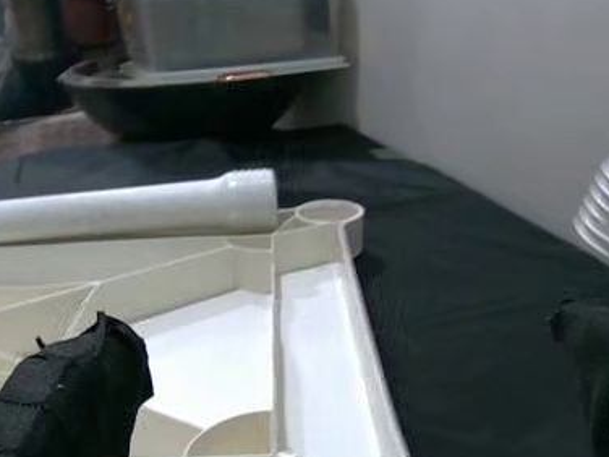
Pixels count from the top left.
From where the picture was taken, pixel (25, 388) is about 7.6 centimetres away.
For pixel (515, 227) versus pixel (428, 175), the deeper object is pixel (428, 175).
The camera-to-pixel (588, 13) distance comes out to 50.1 centimetres.
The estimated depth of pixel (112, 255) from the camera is 43.5 centimetres.
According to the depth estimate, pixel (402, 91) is 75.9 centimetres from the camera.
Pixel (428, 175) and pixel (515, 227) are 14.9 centimetres apart.
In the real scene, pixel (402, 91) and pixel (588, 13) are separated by 27.7 centimetres, point to point.
